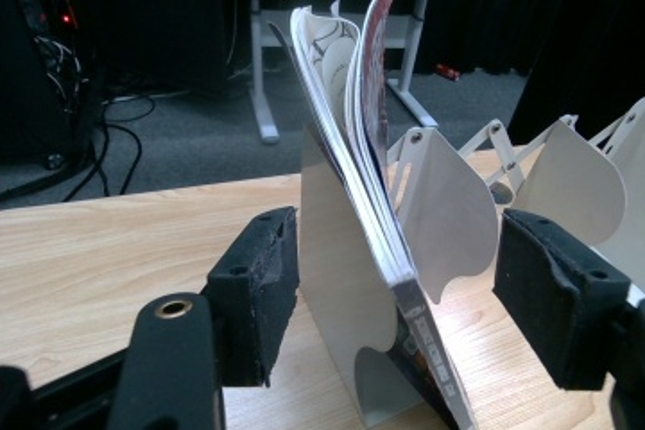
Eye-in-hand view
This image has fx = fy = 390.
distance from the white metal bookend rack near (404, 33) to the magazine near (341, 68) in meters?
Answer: Approximately 1.926 m
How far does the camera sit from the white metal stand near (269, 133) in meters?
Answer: Approximately 1.583 m
